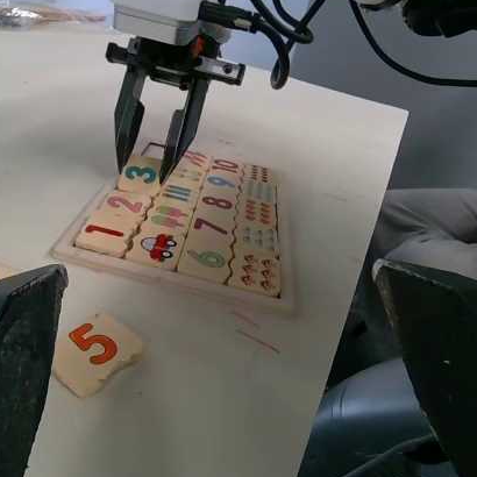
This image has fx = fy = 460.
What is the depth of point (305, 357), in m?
0.207
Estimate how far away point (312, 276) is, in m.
0.267
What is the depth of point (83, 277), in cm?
22.3
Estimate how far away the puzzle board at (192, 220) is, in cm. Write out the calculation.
True size: about 12.6 cm
Edge pixels: (94, 197), (290, 244)
Size in the image = sqrt((290 - 94)^2 + (244 - 197)^2) = 202 px
Distance = focal length * true size / size in the image = 460 * 12.6 / 202 = 28.7 cm
